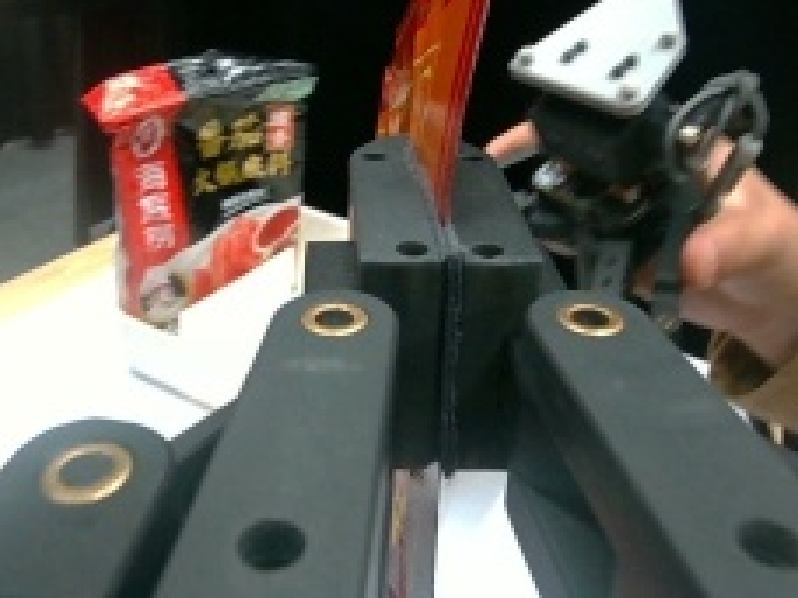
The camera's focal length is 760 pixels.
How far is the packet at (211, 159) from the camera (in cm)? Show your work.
Actual span ≈ 15.1 cm
Edge pixels: (192, 59), (234, 279)
Apparent span = √((234 − 192)² + (279 − 59)²) = 224 px
Depth = focal length × actual span ÷ apparent span = 760 × 15.1 ÷ 224 = 51.2 cm
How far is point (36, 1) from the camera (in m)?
1.380
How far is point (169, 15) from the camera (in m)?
1.516
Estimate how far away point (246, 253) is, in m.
0.526
